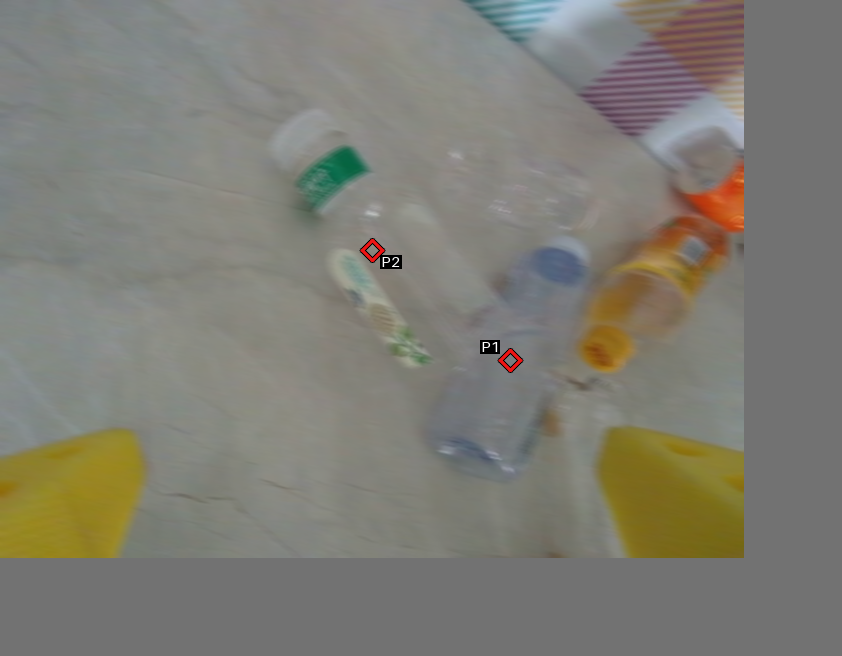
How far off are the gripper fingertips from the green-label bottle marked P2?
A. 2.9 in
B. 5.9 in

B

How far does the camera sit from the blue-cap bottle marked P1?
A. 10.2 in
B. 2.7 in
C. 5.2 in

A

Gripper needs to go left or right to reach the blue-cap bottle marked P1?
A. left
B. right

B

